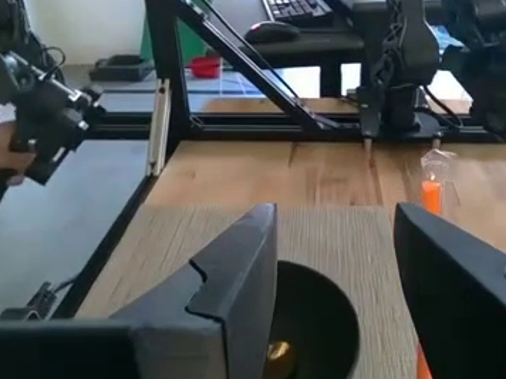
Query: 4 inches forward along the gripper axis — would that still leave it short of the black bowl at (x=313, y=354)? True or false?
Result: True.
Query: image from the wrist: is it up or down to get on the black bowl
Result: Down.
